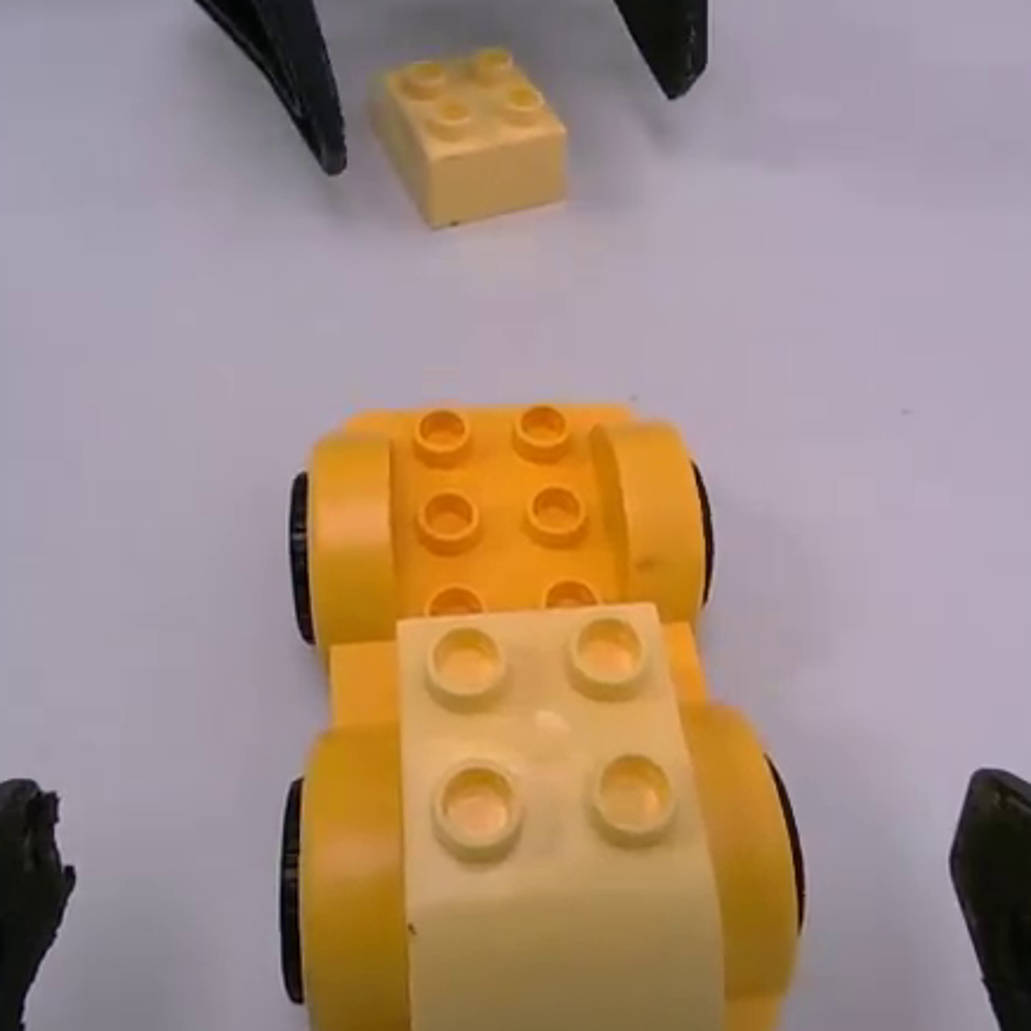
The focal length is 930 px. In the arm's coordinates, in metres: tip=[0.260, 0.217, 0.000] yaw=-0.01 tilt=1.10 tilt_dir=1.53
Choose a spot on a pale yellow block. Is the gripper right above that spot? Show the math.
Pale yellow block: at (557, 859)
Where the gripper would land: (507, 829)
Gap right in the image ≈ 0.005 m
Gap up in the image ≈ -0.003 m
Image right, in the arm's axes = (cos(yaw), sin(yaw)) = (cos(-0.01), sin(-0.01)) = (1.000, -0.010)
Image up, in the arm's axes = (-sin(yaw), cos(yaw)) = (0.010, 1.000)
Move = gap right · image right + gap up · image up = 0.005 · (1.000, -0.010) + (-0.003) · (0.010, 1.000) = (0.005, -0.003) m
New position = tip + move = (0.260, 0.217) + (0.005, -0.003) = (0.265, 0.214) m
Length of the move = √(0.005² + (-0.003)²) = 0.006 m
Lined up (within 0.02 m)? 0.006 < 0.02, so yes
